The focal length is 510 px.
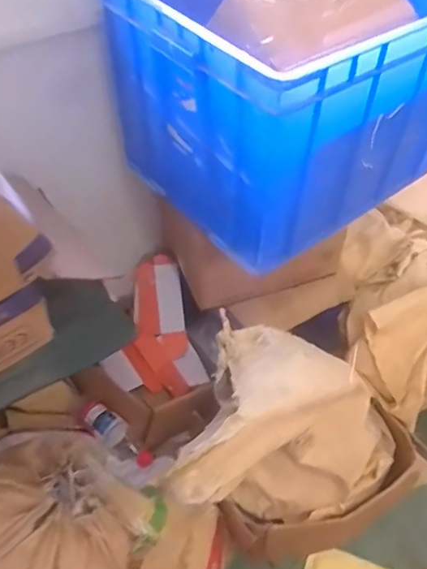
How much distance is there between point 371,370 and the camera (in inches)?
45.36

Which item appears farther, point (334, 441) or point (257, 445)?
point (334, 441)

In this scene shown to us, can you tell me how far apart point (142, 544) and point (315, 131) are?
76.4cm

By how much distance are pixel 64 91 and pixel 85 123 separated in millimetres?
105

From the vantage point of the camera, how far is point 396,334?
117.8cm

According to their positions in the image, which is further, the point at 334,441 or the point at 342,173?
the point at 334,441

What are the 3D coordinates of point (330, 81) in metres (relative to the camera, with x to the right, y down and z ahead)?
(0.150, -0.259, 0.644)

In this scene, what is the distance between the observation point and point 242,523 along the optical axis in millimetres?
1023

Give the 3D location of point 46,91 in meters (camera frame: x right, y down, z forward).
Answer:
(-0.290, -0.338, 0.918)

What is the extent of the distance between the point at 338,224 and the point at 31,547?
2.431ft

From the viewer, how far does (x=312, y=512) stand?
1.067 metres

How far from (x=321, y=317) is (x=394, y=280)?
0.653 feet

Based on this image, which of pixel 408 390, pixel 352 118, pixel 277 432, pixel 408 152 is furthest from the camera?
pixel 408 390

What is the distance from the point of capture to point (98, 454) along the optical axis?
1.048 m

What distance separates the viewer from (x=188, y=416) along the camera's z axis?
3.823 feet

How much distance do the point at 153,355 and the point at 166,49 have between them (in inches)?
30.65

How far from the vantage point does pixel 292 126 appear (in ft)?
2.177

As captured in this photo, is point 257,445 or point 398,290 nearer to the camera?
point 257,445

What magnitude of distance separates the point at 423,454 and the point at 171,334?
0.682 meters

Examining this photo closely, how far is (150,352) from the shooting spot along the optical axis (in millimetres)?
1303

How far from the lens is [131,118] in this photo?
3.127 feet

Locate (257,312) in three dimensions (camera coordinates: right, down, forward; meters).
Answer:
(0.102, 0.063, 1.168)

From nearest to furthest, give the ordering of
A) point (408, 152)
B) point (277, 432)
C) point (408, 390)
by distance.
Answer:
point (277, 432)
point (408, 152)
point (408, 390)
